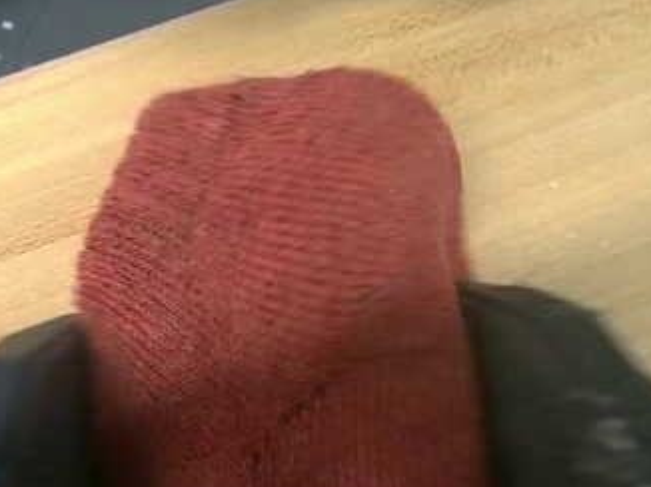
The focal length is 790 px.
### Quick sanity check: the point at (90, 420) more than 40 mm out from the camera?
yes

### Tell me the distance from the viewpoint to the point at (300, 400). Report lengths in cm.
9.3 cm.

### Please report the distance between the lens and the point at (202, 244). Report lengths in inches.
3.9 in, roughly.

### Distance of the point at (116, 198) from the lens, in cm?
Around 10.6 cm.

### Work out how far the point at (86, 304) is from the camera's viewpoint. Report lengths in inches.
Roughly 3.9 in.

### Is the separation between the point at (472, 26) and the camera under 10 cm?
no

